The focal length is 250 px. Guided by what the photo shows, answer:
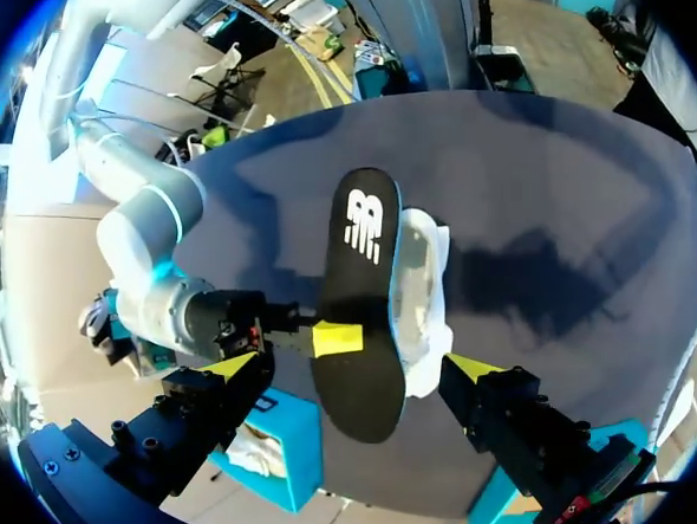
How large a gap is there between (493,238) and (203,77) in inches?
78.22

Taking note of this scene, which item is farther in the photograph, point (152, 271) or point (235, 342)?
point (152, 271)

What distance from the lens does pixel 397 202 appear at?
193 mm

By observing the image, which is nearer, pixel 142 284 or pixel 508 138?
pixel 142 284

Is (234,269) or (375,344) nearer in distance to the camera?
(375,344)

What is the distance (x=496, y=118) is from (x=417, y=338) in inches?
15.42

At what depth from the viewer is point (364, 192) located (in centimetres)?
20.2

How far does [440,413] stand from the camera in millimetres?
375

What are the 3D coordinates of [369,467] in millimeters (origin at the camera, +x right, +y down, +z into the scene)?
(45, 472, 430)

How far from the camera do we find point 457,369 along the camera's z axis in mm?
80

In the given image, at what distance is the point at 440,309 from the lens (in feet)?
1.006

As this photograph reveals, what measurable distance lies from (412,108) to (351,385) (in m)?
0.456

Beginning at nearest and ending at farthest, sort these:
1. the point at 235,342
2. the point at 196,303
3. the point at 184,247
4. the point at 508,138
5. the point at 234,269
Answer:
the point at 235,342
the point at 196,303
the point at 508,138
the point at 234,269
the point at 184,247

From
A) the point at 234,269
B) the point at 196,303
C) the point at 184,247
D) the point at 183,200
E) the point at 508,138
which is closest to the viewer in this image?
the point at 196,303

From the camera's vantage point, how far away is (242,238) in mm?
568

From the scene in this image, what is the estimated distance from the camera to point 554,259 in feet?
0.983

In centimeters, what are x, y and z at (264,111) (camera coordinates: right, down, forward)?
(-65.2, -115.0, 159.4)

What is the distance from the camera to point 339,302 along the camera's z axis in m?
0.207

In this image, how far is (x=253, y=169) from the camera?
0.557m

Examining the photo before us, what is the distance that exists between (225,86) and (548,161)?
2.531m

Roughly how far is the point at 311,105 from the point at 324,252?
1392 millimetres

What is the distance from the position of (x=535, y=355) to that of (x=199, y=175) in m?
0.974

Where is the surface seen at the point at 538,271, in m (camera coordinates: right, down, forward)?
(0.299, 0.015, 0.313)
